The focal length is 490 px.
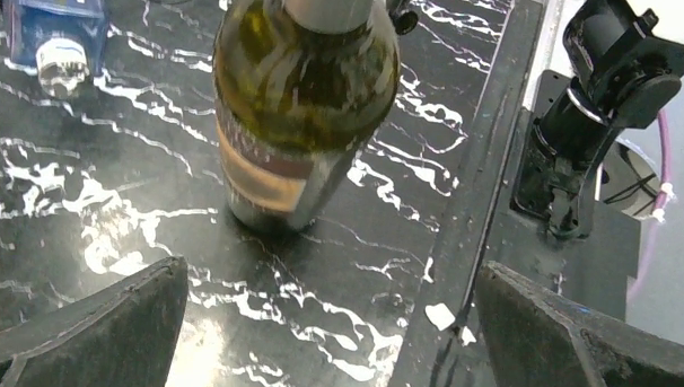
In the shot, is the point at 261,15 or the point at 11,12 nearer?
the point at 261,15

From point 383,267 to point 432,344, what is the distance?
0.064m

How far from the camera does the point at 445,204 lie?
0.404 meters

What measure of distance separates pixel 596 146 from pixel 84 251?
41.0 cm

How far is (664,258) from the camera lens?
41.4cm

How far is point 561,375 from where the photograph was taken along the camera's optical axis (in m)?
0.093

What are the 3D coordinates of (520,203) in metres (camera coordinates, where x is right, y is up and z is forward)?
(0.151, -0.009, 0.414)

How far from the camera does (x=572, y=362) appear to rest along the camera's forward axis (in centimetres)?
8.9

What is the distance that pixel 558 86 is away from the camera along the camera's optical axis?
20.26 inches

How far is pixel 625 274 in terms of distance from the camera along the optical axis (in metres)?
0.396

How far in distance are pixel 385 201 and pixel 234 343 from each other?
16.2 centimetres

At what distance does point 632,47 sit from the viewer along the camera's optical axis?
0.335 meters

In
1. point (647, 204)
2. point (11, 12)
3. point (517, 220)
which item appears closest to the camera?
point (11, 12)

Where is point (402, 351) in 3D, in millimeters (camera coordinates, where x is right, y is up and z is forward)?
(41, -108, 328)

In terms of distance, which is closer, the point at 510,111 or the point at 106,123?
the point at 106,123

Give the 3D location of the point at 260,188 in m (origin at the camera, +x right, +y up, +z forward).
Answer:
(-0.042, 0.002, 0.252)

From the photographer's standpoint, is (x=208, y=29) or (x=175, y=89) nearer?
(x=175, y=89)

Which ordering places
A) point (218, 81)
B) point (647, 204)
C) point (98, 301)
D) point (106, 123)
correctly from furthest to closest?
point (647, 204), point (106, 123), point (218, 81), point (98, 301)

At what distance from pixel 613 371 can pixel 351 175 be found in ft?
1.073

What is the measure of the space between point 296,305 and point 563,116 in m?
0.281

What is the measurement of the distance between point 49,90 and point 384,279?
0.280 meters

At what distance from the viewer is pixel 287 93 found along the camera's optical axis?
7.41 inches

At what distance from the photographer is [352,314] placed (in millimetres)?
331
